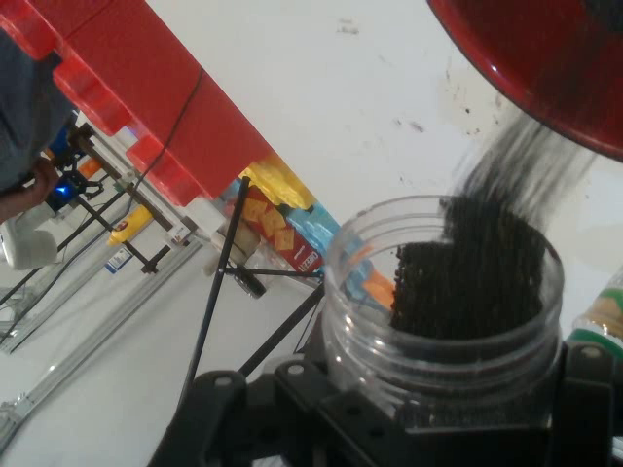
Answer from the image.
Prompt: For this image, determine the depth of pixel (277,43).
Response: 0.45 metres

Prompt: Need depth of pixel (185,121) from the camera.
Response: 0.86 metres

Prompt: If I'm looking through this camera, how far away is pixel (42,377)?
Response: 2.64 metres

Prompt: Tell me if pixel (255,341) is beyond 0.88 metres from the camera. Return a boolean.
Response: true

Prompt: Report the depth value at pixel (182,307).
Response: 2.32 metres

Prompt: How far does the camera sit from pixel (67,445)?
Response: 2.17 metres

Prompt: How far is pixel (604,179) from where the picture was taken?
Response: 0.30 metres

